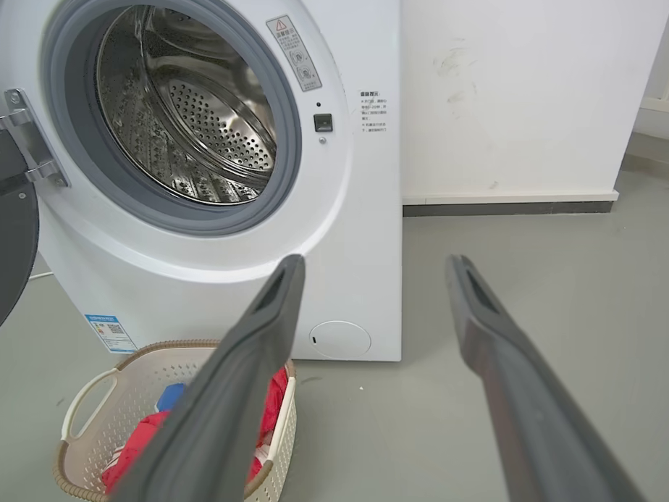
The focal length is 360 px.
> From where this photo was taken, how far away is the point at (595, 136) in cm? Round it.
93
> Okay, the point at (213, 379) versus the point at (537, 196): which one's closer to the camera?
point at (213, 379)
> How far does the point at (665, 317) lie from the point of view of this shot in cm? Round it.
71
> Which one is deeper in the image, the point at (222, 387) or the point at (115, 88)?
point at (115, 88)
